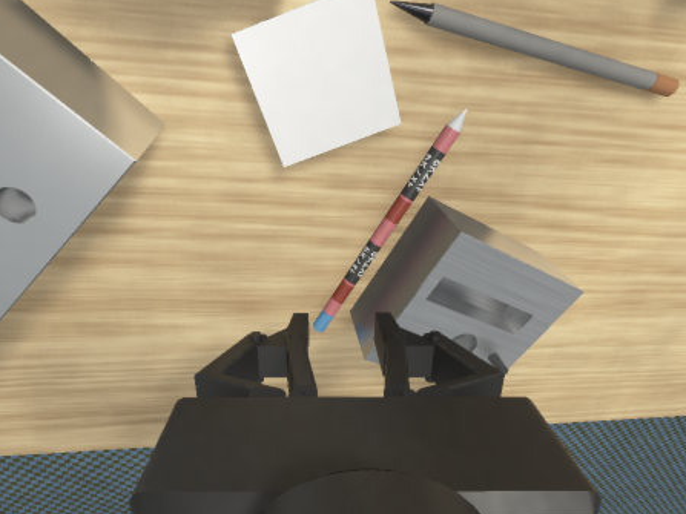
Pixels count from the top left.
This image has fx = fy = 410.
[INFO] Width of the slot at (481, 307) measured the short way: 0.5 inches
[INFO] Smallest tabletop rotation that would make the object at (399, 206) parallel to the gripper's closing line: 61°
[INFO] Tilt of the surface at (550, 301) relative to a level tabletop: 0°
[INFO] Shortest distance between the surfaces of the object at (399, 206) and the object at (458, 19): 1.0 inches
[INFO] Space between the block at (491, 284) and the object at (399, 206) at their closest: 0.3 inches
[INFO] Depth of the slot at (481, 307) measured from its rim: 0.6 inches
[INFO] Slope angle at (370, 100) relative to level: 0°
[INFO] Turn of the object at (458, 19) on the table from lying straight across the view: 16°
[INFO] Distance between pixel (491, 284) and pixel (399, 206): 2.1 inches
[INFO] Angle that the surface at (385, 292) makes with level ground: 90°
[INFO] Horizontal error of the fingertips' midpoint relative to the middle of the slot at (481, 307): 2.6 inches
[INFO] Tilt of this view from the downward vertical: 33°
